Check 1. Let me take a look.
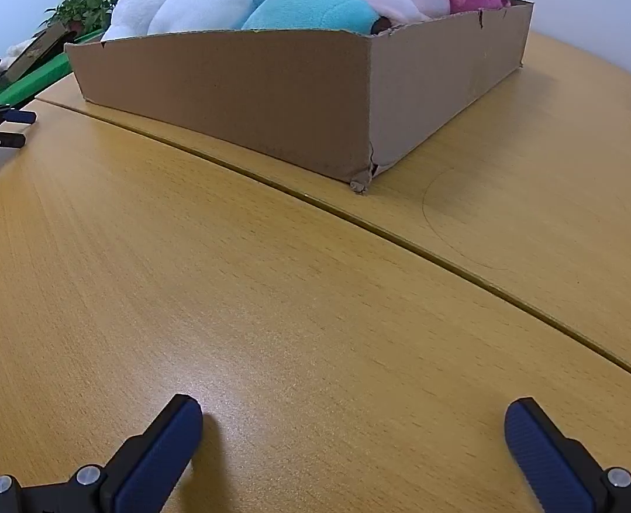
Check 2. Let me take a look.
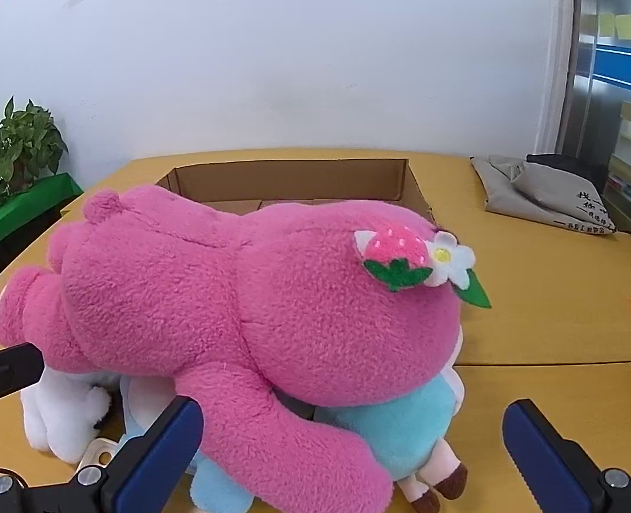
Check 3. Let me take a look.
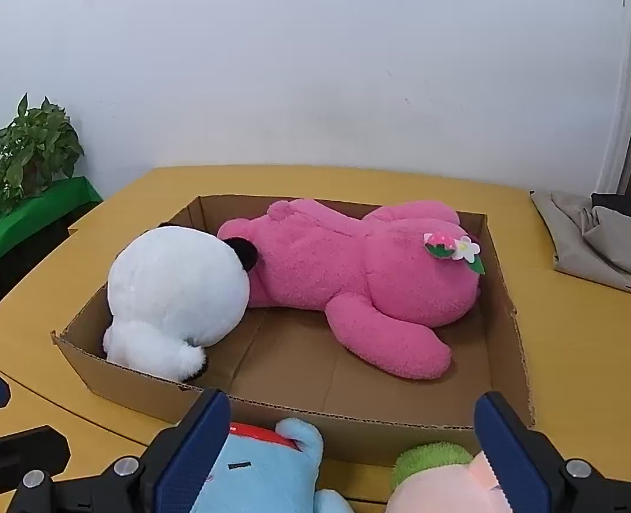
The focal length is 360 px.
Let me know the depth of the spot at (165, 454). Approximately 3.0 inches.
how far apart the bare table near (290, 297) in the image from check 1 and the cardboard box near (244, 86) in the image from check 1 It comes to 4.8 inches.
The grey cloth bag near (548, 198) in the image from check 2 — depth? About 24.6 inches from the camera.
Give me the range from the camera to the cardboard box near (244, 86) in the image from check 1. I'd estimate 7.2 inches.
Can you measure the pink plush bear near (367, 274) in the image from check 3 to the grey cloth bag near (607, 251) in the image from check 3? Close to 18.1 inches.
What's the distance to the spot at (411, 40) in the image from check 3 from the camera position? Its depth is about 28.1 inches.
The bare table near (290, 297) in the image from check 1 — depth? 5.6 inches, roughly.
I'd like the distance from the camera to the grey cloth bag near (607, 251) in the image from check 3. About 18.8 inches from the camera.
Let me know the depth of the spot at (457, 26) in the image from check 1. 6.5 inches.
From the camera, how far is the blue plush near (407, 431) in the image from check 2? Maybe 7.9 inches.
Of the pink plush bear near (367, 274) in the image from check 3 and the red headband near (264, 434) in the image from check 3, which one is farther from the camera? The more distant is the pink plush bear.
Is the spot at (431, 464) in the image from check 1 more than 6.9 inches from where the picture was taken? no
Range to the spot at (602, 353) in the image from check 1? Maybe 4.4 inches.
